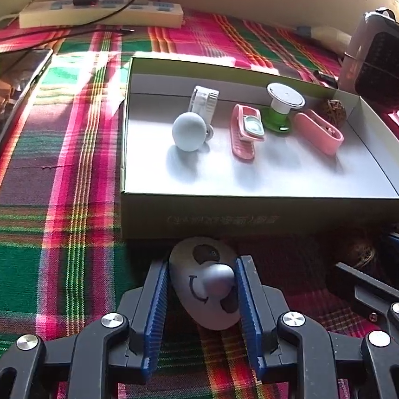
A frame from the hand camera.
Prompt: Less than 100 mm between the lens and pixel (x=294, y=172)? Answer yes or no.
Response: No

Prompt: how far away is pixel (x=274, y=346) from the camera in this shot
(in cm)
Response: 7.2 cm

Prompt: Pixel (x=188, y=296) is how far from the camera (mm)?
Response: 113 mm

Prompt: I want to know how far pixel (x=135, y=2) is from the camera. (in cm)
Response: 35.2 cm

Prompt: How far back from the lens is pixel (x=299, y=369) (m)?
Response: 0.059 m

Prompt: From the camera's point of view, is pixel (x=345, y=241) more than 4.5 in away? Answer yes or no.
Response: Yes

